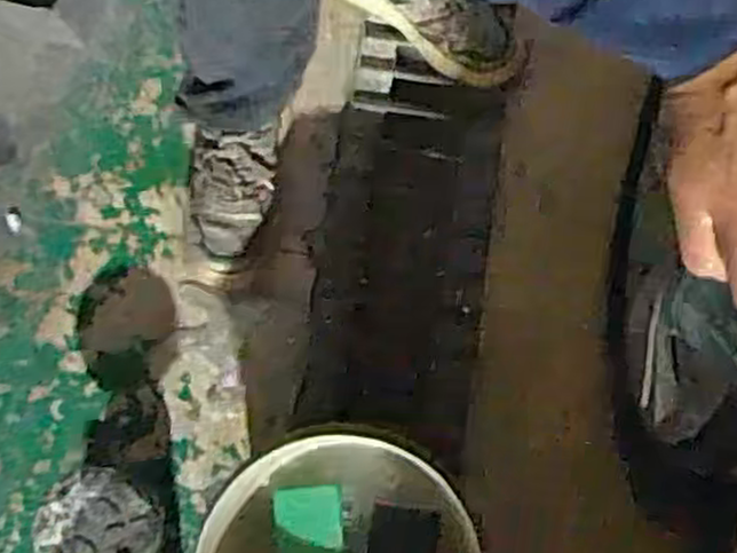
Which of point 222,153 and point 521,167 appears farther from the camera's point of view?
point 521,167

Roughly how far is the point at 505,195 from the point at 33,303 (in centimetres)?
64.3

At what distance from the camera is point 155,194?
3.841 feet

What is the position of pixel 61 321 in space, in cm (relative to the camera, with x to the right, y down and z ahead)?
(-40.2, 5.8, 116.1)

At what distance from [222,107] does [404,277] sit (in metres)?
0.35

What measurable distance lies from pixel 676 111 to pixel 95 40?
107.0 cm

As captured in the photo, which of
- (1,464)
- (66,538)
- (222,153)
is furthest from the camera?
(1,464)

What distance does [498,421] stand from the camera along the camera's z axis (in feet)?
3.63

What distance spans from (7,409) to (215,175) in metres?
0.43

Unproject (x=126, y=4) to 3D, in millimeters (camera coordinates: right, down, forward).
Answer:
(-347, -391, 1245)

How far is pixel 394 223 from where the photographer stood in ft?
3.87

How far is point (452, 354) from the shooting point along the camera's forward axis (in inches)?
44.83

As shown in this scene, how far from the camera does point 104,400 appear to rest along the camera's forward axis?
3.744 feet

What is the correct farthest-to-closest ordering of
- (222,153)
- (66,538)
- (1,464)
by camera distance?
(1,464), (222,153), (66,538)

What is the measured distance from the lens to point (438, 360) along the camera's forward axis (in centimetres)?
113.8

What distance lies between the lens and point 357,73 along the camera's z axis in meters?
1.20

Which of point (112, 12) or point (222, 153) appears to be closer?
point (222, 153)

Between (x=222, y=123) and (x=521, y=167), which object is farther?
(x=521, y=167)

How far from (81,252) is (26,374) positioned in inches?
6.79

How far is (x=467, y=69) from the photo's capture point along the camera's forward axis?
1.12 metres

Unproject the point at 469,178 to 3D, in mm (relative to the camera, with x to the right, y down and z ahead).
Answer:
(139, -135, 1179)

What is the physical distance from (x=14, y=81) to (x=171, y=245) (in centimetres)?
34.1

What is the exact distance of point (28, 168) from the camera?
47.42 inches
